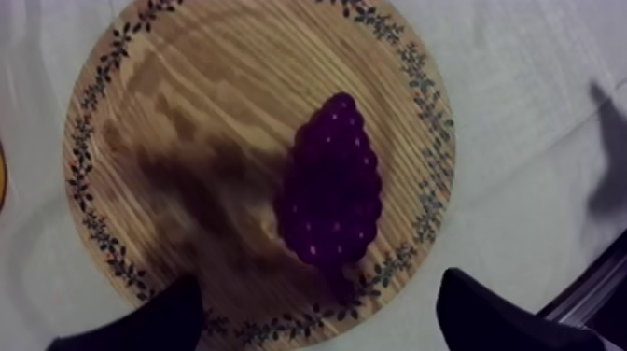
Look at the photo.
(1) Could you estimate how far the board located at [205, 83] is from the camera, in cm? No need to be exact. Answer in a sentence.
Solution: The camera is separated from the board located at [205, 83] by 28 cm.
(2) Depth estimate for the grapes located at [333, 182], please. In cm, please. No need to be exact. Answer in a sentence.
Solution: The camera sees the grapes located at [333, 182] at a depth of 27 cm.
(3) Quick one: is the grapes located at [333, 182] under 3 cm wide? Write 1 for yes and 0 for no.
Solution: 0
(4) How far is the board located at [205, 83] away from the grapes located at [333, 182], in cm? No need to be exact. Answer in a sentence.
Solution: In the real scene, the board located at [205, 83] and the grapes located at [333, 182] are separated by 13 cm, point to point.
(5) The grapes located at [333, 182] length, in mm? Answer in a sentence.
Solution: The longest side of the grapes located at [333, 182] is approximately 125 mm.
